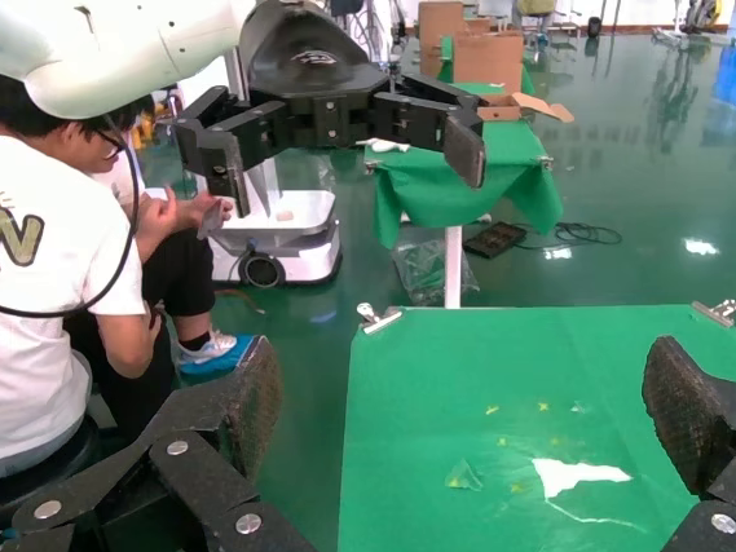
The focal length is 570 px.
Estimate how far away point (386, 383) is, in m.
0.774
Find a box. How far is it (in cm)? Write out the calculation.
Pixel: (485, 52)
Edge pixels: (453, 62), (521, 62)
Apparent size = 521 - 453 = 68 px
Physical size: about 32.3 cm
Depth = focal length * physical size / apparent size = 570 * 32.3 / 68 = 270.8 cm
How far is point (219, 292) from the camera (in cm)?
242.3
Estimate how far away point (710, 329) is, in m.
0.864
